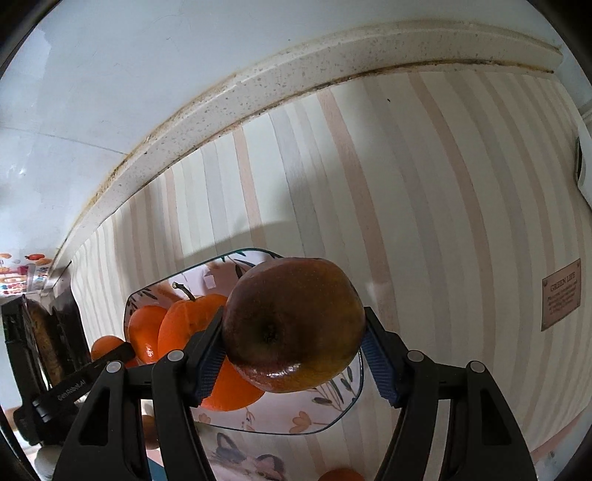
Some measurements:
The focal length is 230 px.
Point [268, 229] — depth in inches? 7.1 in
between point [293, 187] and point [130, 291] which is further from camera Point [130, 291]
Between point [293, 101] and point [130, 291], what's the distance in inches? 12.0 in
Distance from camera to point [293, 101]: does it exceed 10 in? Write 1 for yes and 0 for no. 0
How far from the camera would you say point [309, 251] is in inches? 6.7 in
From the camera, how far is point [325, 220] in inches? 6.5 in
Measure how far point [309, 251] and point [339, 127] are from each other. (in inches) 4.0 in
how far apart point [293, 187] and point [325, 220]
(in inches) 1.4 in
